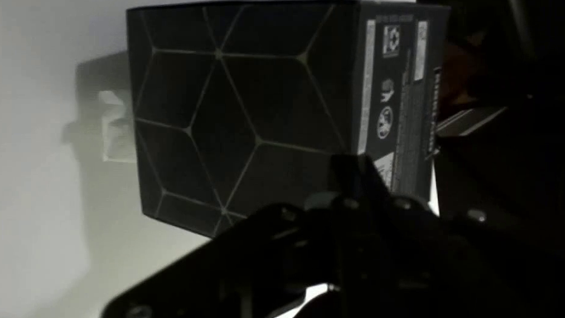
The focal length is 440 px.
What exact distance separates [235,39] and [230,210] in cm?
8.0

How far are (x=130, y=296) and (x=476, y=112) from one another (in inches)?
61.89

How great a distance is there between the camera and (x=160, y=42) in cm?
21.3

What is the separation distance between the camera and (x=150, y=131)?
236 mm

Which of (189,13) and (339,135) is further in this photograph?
(189,13)

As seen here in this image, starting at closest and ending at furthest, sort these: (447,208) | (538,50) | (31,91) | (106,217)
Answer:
(31,91), (106,217), (538,50), (447,208)

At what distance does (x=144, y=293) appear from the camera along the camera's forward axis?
0.300 ft

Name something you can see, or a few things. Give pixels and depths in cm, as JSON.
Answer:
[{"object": "box", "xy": [240, 101], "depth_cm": 19.3}]

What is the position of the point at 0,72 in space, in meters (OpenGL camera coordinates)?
(-0.159, 0.049, -0.243)

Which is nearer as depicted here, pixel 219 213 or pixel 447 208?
pixel 219 213

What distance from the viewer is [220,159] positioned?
210mm

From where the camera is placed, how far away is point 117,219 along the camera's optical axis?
311 mm

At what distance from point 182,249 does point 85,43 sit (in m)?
0.169

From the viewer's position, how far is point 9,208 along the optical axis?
27.2 cm

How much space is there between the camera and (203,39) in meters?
0.196

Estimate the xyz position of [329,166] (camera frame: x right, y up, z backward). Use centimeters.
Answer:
(1.8, -0.3, -17.0)

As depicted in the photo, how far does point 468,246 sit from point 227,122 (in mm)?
125

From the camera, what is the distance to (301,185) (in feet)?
0.607
